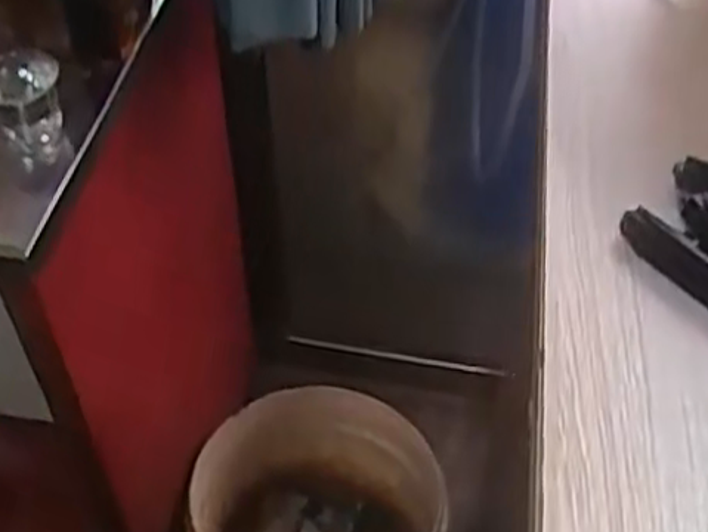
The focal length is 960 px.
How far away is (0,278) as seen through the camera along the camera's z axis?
21.95 inches

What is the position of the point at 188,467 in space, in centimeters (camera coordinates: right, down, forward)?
(-16.5, 20.1, 93.6)

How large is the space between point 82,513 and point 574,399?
0.698m

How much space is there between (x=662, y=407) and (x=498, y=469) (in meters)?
0.903

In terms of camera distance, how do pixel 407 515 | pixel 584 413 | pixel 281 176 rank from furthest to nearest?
pixel 281 176 → pixel 407 515 → pixel 584 413

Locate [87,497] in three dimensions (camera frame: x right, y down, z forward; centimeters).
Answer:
(-27.2, 23.7, 95.1)

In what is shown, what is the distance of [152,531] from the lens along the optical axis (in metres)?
0.962

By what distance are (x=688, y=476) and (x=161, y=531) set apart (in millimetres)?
685

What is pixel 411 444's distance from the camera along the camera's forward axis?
97.5 cm

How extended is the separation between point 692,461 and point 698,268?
0.105 metres

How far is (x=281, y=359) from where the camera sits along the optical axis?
1.406 meters

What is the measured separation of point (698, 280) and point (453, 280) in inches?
38.99

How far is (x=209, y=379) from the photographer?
887 millimetres

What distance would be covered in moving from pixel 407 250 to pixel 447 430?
0.944 feet

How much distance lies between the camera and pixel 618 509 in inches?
15.21

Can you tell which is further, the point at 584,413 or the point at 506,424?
the point at 506,424

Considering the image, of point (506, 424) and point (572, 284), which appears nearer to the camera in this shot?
point (572, 284)

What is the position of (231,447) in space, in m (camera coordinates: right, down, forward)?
(-0.130, 0.193, 1.002)

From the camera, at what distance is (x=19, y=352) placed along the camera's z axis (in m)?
0.623

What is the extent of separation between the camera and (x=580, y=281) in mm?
470

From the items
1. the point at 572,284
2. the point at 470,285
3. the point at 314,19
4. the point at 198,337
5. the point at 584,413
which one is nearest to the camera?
the point at 584,413

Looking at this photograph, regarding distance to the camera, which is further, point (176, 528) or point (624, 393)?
point (176, 528)

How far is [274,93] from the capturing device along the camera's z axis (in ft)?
3.660
